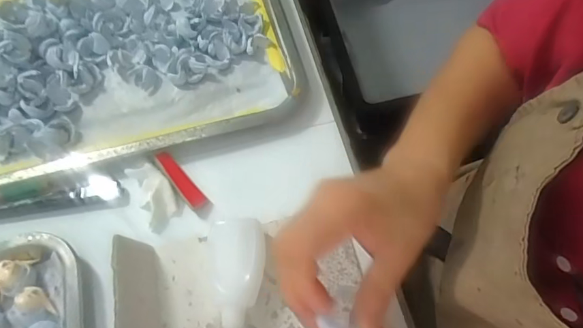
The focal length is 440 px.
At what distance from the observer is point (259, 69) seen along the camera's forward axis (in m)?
0.434

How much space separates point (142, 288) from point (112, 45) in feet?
0.810

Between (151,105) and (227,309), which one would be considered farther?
(151,105)

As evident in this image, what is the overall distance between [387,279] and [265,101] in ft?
0.735

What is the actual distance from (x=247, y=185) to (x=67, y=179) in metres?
0.154

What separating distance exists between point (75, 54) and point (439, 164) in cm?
34.9

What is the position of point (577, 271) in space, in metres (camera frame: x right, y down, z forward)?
(0.153, 0.057, 0.228)

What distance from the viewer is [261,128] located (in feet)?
1.301

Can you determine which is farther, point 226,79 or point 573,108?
point 226,79

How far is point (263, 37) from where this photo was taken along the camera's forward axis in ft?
1.432

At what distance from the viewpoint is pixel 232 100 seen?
423 millimetres

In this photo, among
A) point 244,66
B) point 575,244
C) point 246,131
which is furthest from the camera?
point 244,66

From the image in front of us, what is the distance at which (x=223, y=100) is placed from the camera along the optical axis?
422 mm

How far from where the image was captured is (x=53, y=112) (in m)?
0.407

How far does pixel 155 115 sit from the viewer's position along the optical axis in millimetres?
414

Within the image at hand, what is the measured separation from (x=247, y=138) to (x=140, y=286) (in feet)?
0.498

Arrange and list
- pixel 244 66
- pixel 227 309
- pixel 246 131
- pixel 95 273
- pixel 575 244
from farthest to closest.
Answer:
pixel 244 66, pixel 246 131, pixel 95 273, pixel 227 309, pixel 575 244

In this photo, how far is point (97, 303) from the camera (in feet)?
1.123

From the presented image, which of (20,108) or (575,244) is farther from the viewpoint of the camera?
(20,108)

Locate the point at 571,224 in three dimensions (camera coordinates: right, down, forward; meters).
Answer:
(0.151, 0.033, 0.231)

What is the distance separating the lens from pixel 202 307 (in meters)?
0.331

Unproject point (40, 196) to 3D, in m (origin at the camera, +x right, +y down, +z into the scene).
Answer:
(-0.214, 0.028, 0.382)

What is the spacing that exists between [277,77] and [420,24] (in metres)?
0.521
